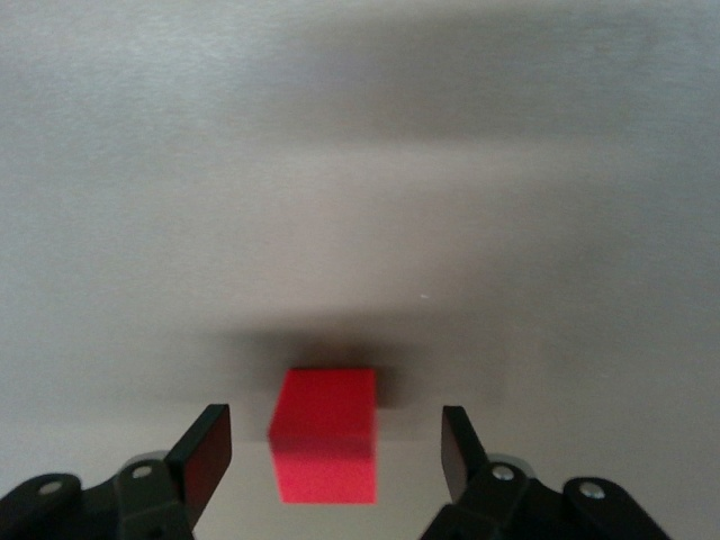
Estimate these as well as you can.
- how far to the red cube from gripper tips in each direction
Use centimetres. Round it.
- left by 0 centimeters, up by 1 centimeter, back by 2 centimeters
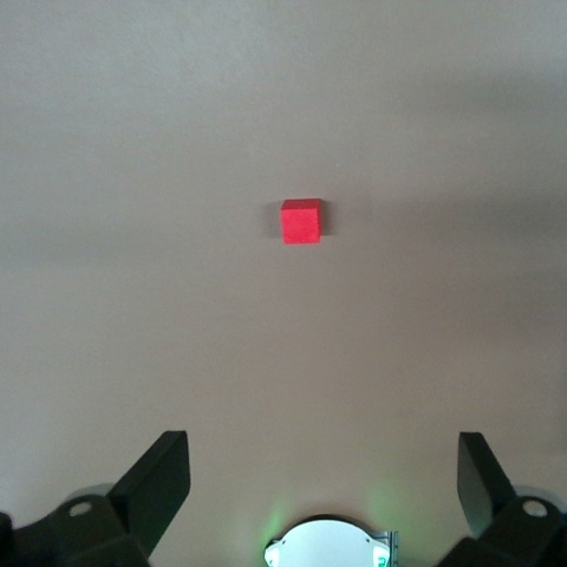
- how far to the red cube from gripper tips in each direction
(a) right by 4 centimeters, up by 11 centimeters, forward by 28 centimeters
(b) left by 4 centimeters, down by 11 centimeters, forward by 28 centimeters
(c) left by 4 centimeters, up by 11 centimeters, forward by 28 centimeters
(d) right by 4 centimeters, down by 11 centimeters, forward by 28 centimeters
- c
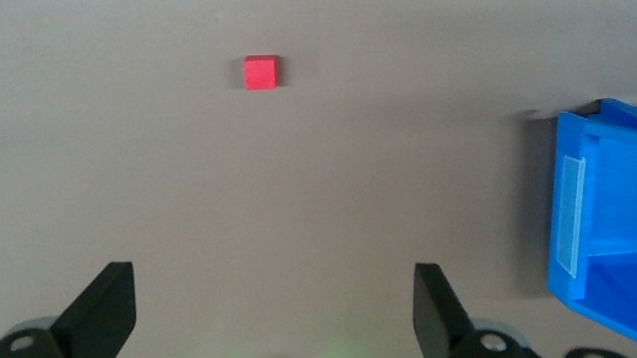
- how far to the red cube from gripper tips in each direction
(a) right by 4 centimeters, up by 7 centimeters, forward by 39 centimeters
(b) left by 4 centimeters, down by 7 centimeters, forward by 39 centimeters
(c) left by 4 centimeters, up by 7 centimeters, forward by 39 centimeters
(d) right by 4 centimeters, down by 7 centimeters, forward by 39 centimeters
- c
